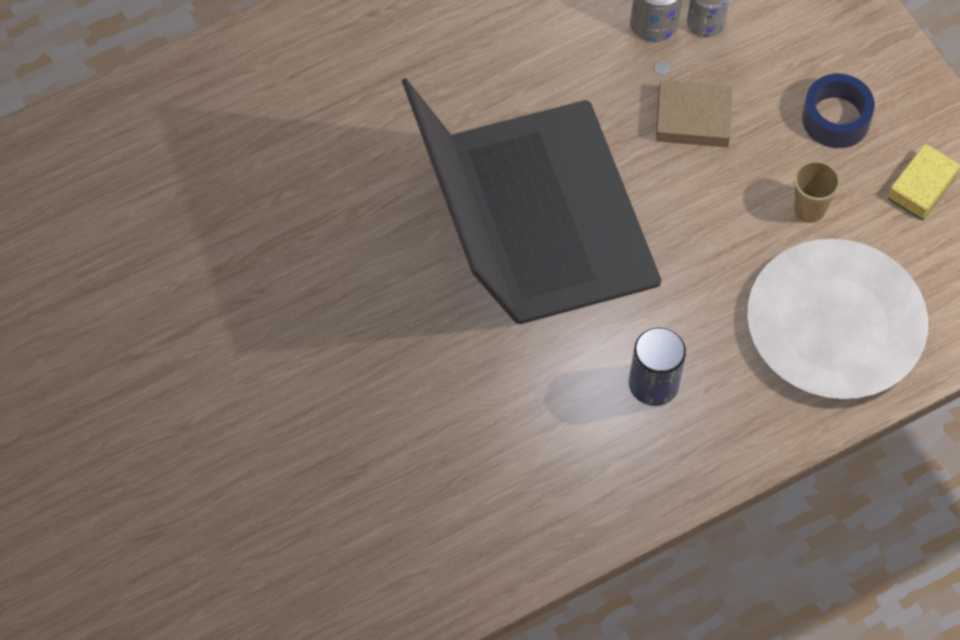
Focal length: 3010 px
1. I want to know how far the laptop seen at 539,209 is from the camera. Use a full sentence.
The camera is separated from the laptop seen at 539,209 by 4.5 metres.
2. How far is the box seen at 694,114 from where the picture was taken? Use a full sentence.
The box seen at 694,114 is at a depth of 4.5 metres.
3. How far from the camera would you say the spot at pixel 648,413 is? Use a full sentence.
The spot at pixel 648,413 lies at roughly 4.3 metres from the camera.
